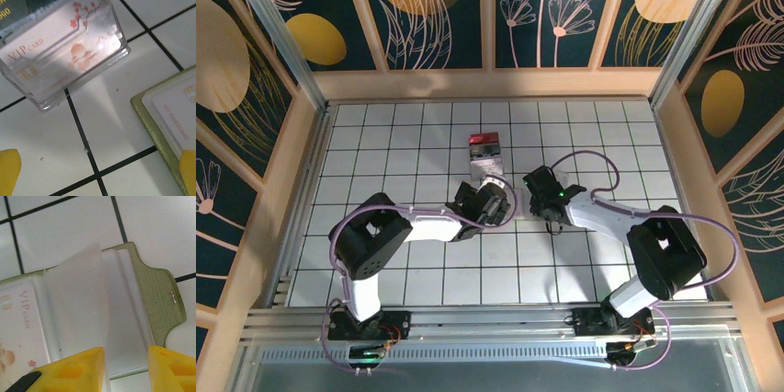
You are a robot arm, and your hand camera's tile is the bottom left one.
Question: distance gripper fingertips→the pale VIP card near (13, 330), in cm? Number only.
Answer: 10.7

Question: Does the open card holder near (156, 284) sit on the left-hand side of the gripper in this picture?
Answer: Nope.

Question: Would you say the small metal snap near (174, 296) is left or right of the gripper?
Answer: right

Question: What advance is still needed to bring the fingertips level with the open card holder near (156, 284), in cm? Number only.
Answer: 5.5

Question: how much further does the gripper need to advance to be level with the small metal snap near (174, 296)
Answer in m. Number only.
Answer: 0.048

